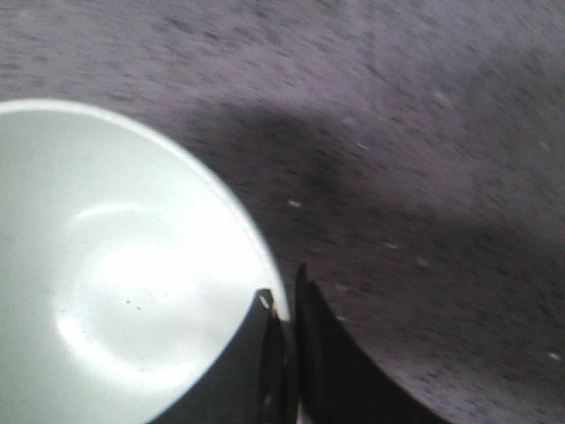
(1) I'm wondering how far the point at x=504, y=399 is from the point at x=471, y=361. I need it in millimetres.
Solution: Around 19 millimetres
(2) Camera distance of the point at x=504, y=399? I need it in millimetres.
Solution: Around 174 millimetres
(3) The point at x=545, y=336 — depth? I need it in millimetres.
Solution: Around 172 millimetres
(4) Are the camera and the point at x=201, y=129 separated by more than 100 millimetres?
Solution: Yes
